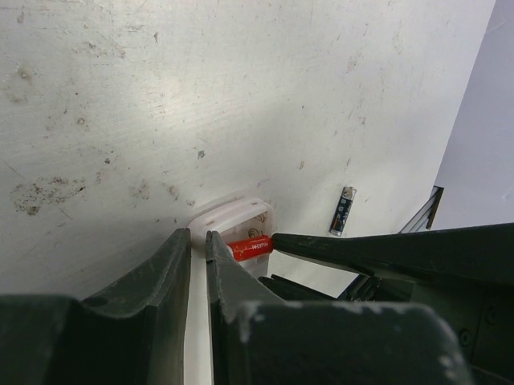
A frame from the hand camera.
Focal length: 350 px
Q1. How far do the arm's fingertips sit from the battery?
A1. around 18.4 centimeters

